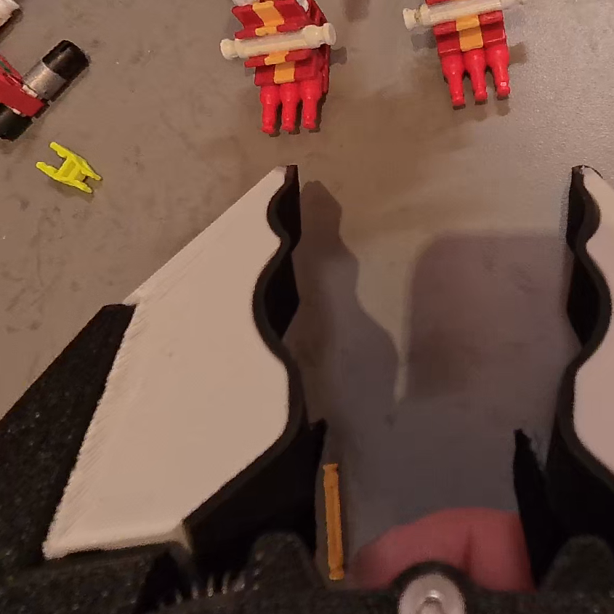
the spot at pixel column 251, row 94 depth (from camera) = 18 cm
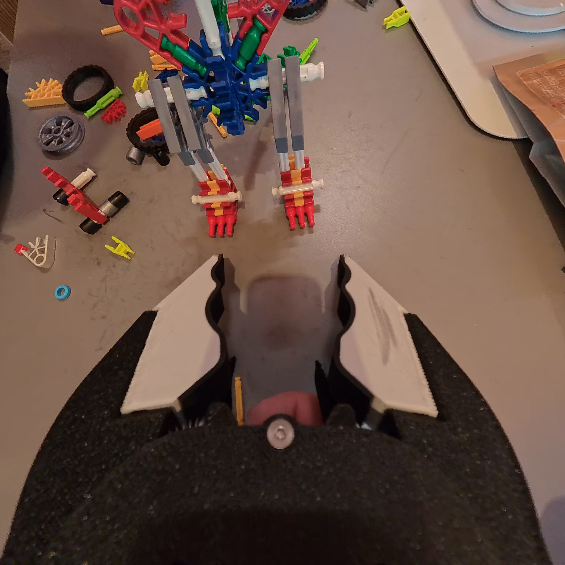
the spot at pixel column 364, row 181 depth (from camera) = 16 cm
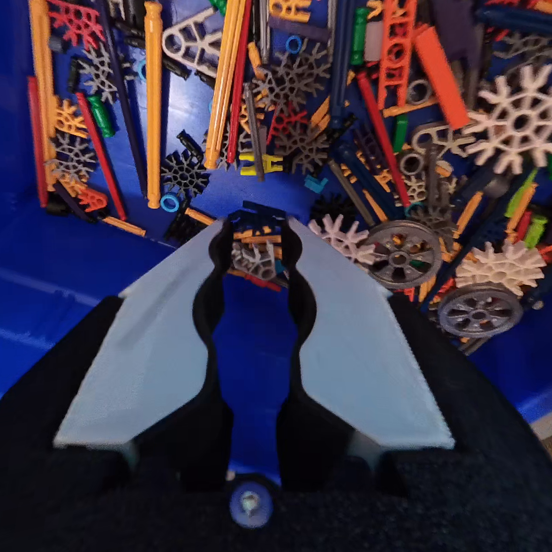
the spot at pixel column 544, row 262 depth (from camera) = 19 cm
